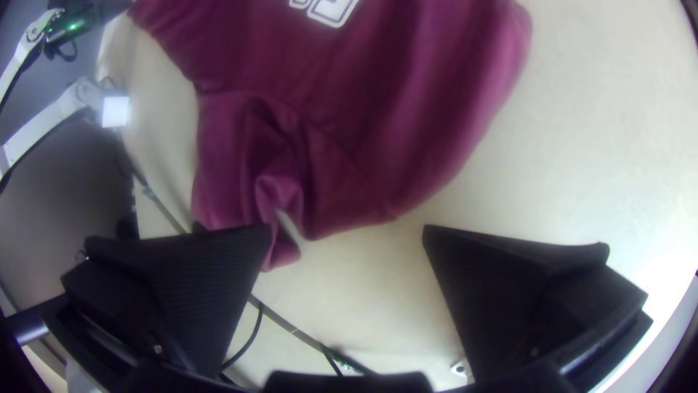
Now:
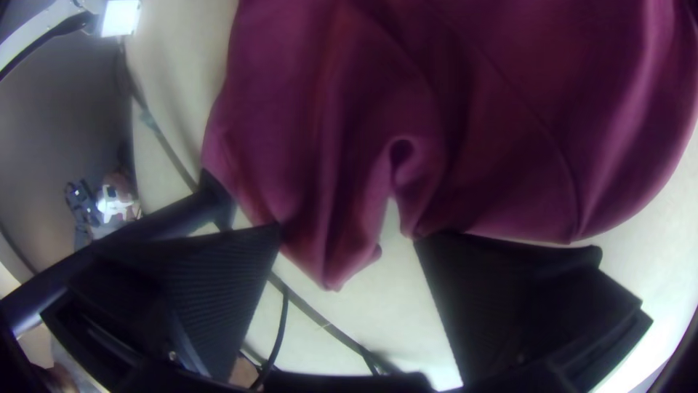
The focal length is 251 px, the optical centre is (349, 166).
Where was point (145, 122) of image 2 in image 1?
[147, 195]
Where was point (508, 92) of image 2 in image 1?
[330, 139]
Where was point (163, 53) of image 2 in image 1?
[156, 143]
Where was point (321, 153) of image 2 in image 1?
[248, 194]
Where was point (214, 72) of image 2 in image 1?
[192, 156]
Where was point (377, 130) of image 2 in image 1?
[268, 177]
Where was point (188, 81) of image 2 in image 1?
[177, 163]
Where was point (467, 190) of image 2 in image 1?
[317, 199]
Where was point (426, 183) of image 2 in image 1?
[296, 199]
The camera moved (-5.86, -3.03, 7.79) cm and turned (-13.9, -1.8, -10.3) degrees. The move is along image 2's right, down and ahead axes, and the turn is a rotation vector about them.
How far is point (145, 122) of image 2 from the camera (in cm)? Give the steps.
In image 1: (147, 195)
Lens distortion: too large to triangulate
Estimated depth: about 22.5 cm
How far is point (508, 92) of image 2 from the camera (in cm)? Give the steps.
In image 1: (330, 139)
Lens distortion: too large to triangulate
Estimated depth: about 7.5 cm
